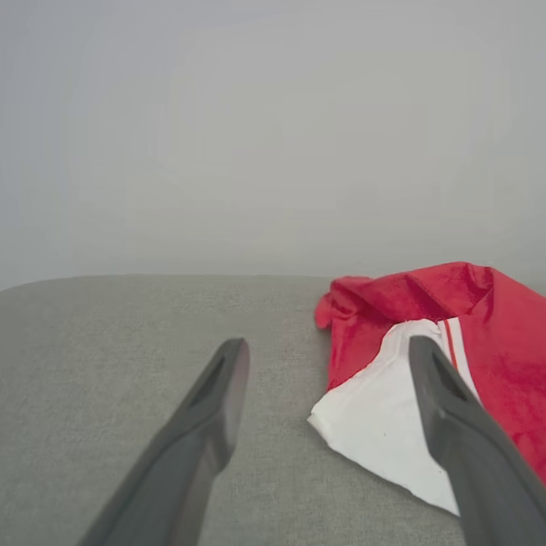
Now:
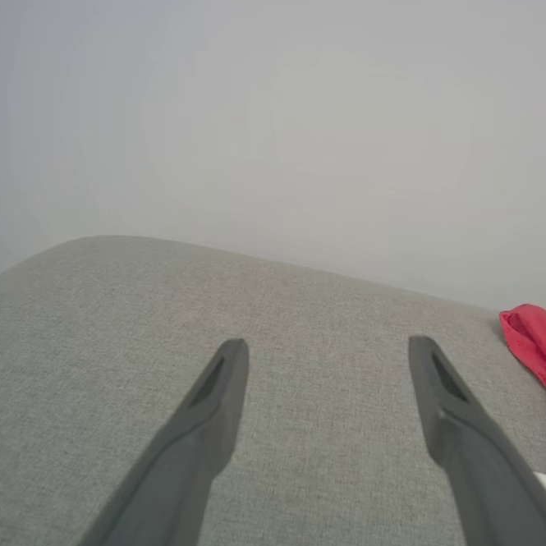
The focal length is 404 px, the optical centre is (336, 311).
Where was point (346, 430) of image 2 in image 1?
[309, 482]
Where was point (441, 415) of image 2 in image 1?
on the gripper
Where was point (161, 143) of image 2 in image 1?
[54, 166]
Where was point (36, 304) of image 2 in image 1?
out of view
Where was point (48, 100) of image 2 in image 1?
out of view
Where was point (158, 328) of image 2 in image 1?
[96, 408]
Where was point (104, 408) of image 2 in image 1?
[60, 524]
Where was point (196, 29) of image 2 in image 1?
[59, 33]
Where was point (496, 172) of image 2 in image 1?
[419, 137]
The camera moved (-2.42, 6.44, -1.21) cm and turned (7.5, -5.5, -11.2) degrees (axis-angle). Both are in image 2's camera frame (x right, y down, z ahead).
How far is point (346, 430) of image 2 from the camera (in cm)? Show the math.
Match in image 1: (309, 482)
Lens distortion: small
With the camera's turn undone = (309, 482) rotated by (-7.5, 5.5, 11.2) degrees = (307, 541)
Parallax in y = 541 - 430 = 111 px
Pixels from centre = 541 - 311 = 230 px
Depth = (focal length * move down - pixels from centre * move ahead) / parallax = (404 * 6.44 - 230 * (-1.21)) / 111 = (2601.76 - (-278.3)) / 111 = 2880.06 / 111 = 25.9 cm
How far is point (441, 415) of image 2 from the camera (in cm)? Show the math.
Match in image 1: it moves with the camera, so can't triangulate
Depth ~ 8.0 cm
